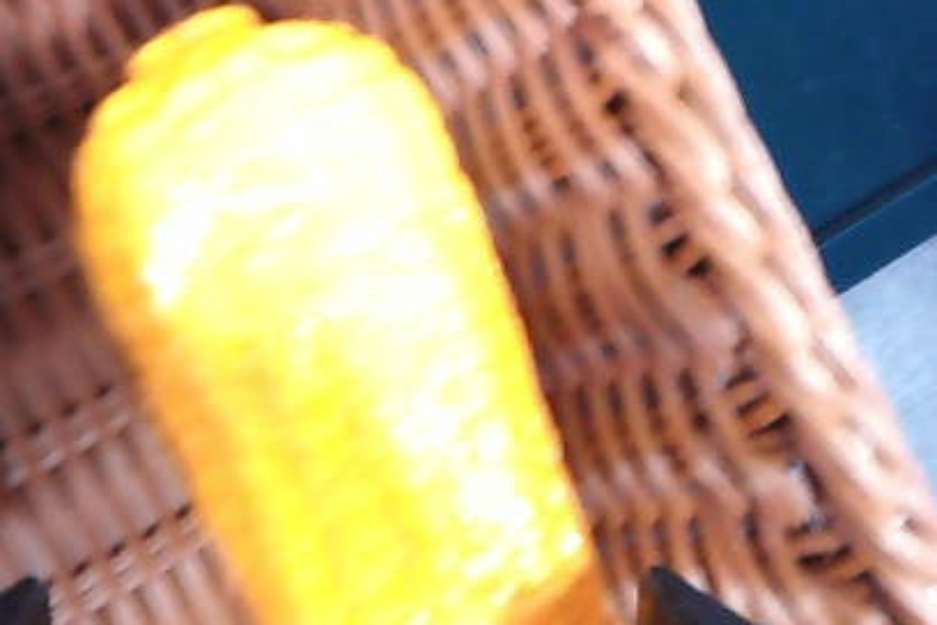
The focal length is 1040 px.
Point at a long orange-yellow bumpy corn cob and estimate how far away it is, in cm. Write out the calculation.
Location: (366, 513)
Endpoints: (223, 551), (546, 408)
Span in the image = sqrt((546 - 223)**2 + (551 - 408)**2) = 353 px
True span ~ 4.3 cm
Depth = focal length * true span / span in the image = 1040 * 4.3 / 353 = 12.7 cm
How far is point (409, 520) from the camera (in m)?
0.117
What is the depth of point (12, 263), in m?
0.150
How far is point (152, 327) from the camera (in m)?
0.119
